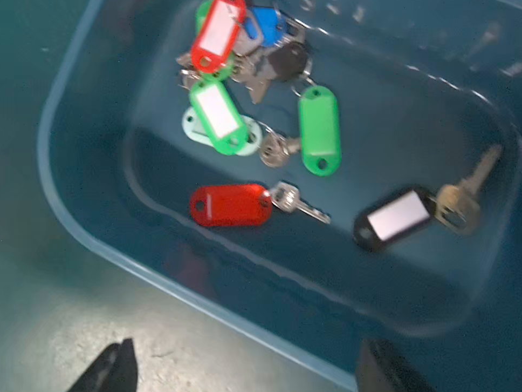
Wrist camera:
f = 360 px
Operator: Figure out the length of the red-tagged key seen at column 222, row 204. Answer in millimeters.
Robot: 50 mm
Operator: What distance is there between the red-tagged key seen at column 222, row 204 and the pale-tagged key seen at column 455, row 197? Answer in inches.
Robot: 5.2 in
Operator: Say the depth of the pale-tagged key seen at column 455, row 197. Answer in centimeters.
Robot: 20.6 cm
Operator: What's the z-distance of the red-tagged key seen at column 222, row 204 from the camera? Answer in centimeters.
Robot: 21.5 cm
